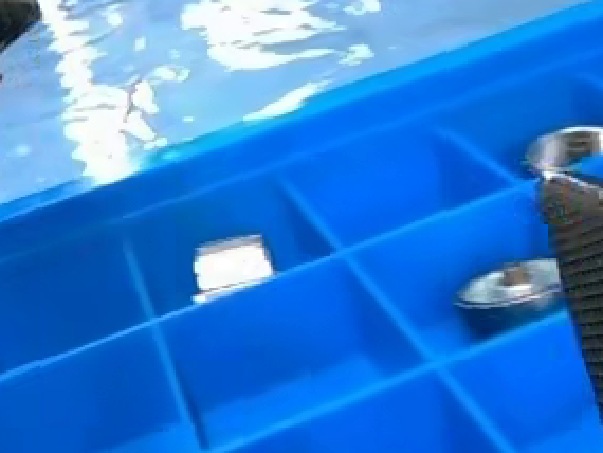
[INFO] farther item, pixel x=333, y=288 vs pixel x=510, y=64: pixel x=510, y=64
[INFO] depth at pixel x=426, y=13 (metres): 0.484
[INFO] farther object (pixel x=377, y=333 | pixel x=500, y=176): pixel x=500, y=176
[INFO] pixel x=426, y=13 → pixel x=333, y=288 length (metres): 0.300
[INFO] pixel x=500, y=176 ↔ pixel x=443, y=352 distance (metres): 0.058
